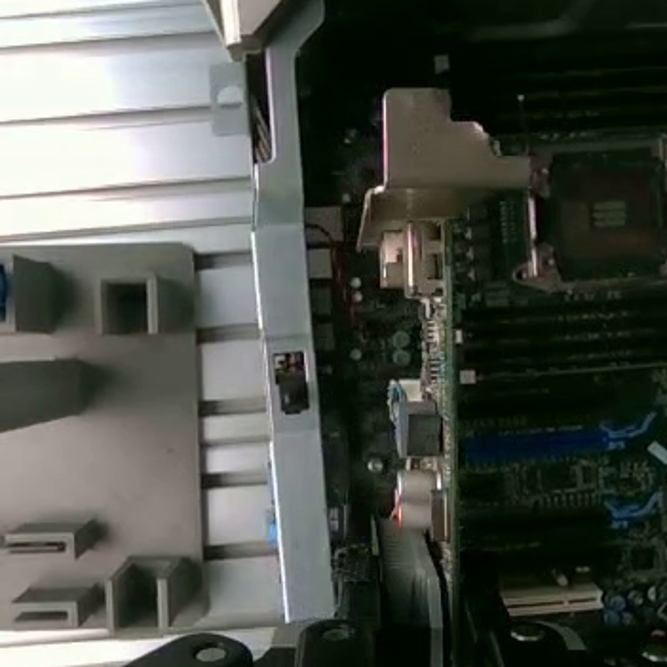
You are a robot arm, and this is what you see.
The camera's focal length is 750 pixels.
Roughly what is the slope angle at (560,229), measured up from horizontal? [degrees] 2°
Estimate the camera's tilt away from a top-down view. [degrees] 3°
